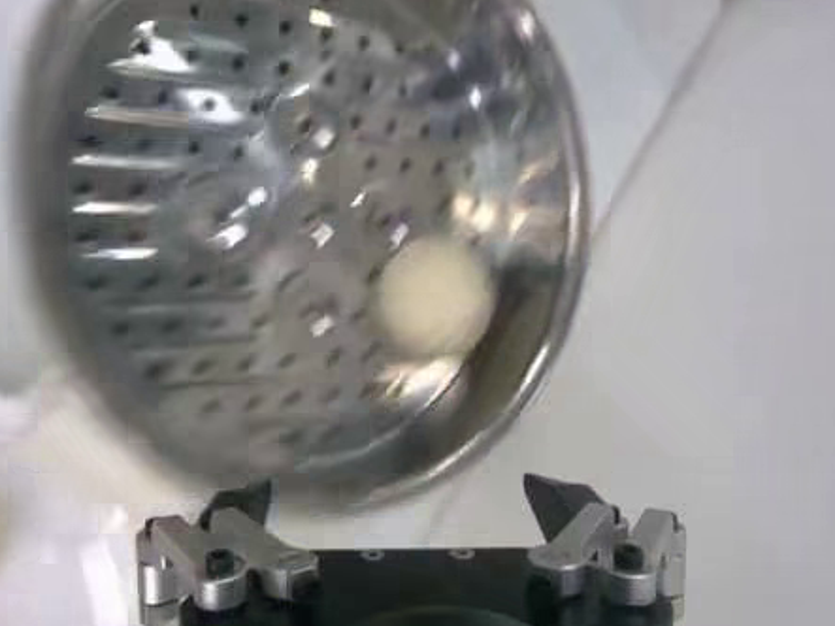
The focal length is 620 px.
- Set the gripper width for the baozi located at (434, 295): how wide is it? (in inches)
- 2.7in
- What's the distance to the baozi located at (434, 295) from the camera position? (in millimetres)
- 354mm
